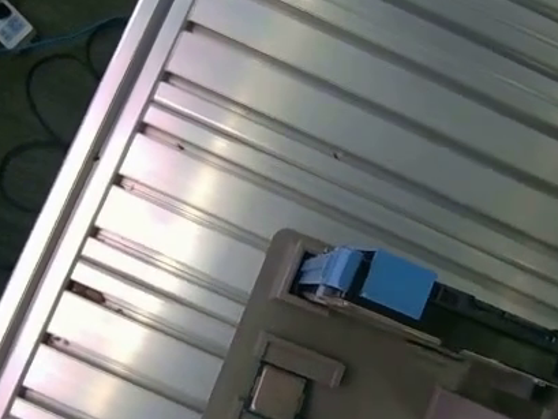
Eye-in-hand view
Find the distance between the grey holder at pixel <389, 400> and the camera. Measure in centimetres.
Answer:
The depth is 35.9 centimetres.
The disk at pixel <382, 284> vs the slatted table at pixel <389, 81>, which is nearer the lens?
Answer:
It's the disk.
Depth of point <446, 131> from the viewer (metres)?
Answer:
Its depth is about 0.394 metres.
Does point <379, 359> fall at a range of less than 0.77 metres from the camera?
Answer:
yes
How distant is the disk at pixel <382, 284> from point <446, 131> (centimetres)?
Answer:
Straight line: 21.1 centimetres.
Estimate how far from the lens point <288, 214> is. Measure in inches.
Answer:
Roughly 14.9 inches from the viewpoint.
